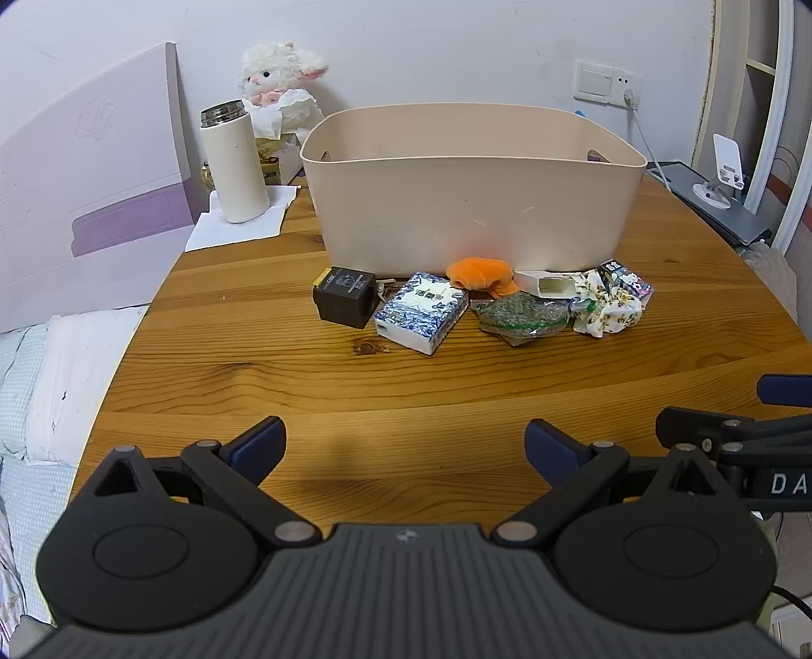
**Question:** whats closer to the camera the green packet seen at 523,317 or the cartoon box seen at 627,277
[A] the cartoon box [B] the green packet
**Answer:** B

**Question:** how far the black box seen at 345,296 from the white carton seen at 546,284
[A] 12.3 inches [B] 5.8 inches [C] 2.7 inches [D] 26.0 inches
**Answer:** B

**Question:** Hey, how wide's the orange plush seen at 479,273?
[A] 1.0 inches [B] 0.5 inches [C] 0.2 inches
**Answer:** A

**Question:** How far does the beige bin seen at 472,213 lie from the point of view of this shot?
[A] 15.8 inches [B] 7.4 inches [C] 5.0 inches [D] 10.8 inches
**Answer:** D

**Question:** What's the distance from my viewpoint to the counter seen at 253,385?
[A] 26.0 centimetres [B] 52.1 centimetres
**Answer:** A

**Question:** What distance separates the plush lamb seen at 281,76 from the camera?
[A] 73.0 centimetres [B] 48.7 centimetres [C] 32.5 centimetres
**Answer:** B

